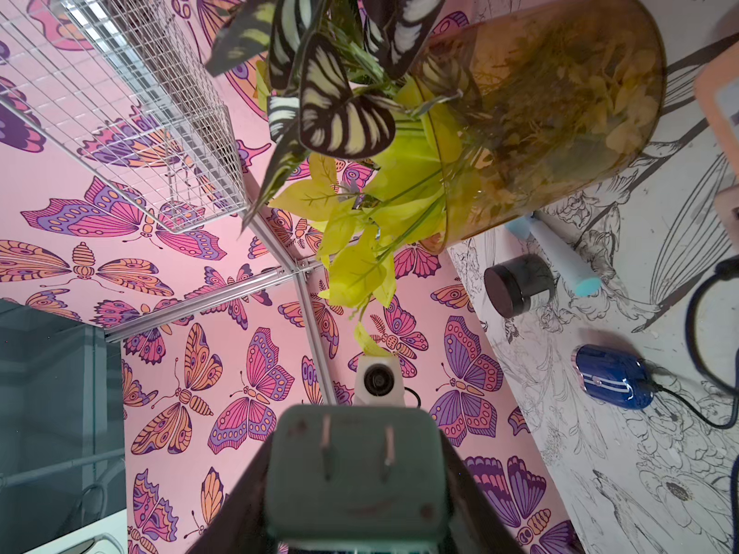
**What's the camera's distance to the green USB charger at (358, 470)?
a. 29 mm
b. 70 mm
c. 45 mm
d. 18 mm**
b.

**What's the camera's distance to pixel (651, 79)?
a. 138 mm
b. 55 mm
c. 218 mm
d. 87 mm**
c.

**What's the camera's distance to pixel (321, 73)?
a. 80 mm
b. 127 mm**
b.

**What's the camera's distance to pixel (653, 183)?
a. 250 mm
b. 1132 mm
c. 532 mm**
a.

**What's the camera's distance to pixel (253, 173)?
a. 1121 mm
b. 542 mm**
b.

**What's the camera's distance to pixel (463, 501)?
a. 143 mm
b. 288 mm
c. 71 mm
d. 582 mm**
c.

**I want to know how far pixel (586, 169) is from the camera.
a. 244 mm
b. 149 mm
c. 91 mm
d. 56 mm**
a.

